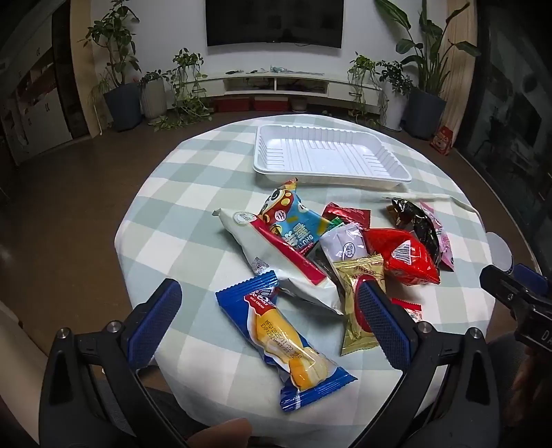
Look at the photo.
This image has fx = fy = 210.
Which is nearest the camera out of the blue wafer pack at (281, 339) and the surface at (234, 160)? Answer in a sentence. -> Comparing the blue wafer pack at (281, 339) and the surface at (234, 160), the smaller distance from the camera belongs to the blue wafer pack at (281, 339).
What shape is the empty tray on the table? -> The tray is rectangular with rounded corners.
I need the actual distance from the blue wafer pack at (281, 339) to the surface at (242, 224), not the on-screen one. Answer in a sentence. -> The distance separating the blue wafer pack at (281, 339) and the surface at (242, 224) is roughly 5.1 inches.
Need depth of the surface at (242, 224) from the camera. Answer in a sentence. -> The image puts the surface at (242, 224) at a depth of 9.3 inches.
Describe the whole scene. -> A table with a pale checked cloth holds a pile of colourful snack packets and an empty white tray. Black robotic gripper jaws with blue pads reach in from the bottom and the right. Behind the table are potted plants, a low white cabinet and a dark wall-mounted screen.
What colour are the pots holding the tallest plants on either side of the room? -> Dark blue-grey
